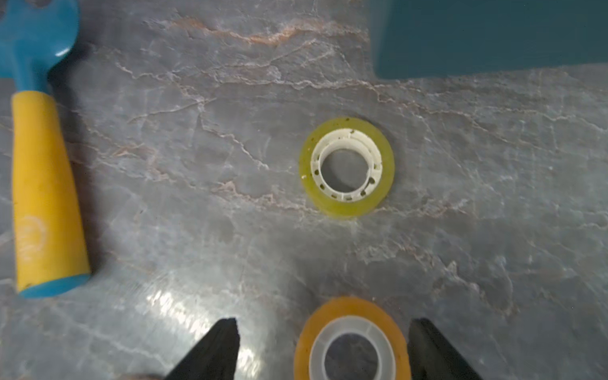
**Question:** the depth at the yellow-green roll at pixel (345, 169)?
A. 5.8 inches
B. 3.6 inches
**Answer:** A. 5.8 inches

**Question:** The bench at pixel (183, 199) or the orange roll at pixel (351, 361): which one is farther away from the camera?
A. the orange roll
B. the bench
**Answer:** B. the bench

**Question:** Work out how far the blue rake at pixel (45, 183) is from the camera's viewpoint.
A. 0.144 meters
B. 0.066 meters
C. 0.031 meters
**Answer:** A. 0.144 meters

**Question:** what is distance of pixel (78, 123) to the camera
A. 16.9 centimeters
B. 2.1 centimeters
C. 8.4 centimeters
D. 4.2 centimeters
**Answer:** A. 16.9 centimeters

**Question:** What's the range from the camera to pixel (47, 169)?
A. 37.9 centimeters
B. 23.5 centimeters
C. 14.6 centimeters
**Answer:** C. 14.6 centimeters

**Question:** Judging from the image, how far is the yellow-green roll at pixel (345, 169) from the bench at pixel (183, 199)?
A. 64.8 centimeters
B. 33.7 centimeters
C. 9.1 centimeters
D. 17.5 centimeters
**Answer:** C. 9.1 centimeters

